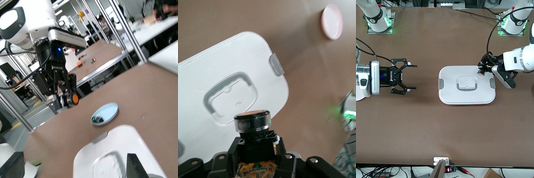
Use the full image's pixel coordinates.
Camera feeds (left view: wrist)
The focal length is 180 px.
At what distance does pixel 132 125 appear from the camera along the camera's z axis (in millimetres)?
837

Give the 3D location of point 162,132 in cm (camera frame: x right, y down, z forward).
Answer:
(29.2, 17.5, 69.1)

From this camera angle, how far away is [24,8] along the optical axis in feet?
1.49

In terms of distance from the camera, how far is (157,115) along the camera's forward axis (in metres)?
0.80

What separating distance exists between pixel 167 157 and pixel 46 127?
107.2cm

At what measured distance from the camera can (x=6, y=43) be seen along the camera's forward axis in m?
0.55

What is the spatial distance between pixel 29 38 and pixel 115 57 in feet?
5.96

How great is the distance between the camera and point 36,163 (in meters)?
1.04

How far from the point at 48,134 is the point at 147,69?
88.0cm

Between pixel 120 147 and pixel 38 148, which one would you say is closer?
pixel 120 147

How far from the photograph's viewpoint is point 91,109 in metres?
1.25

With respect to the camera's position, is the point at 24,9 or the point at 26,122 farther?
the point at 26,122

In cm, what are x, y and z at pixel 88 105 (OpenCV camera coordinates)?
(-0.7, 13.0, 135.2)

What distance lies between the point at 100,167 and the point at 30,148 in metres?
0.93

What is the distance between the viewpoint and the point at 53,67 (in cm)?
44.1

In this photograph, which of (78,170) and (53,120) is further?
(53,120)

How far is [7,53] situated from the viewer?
1.843 ft
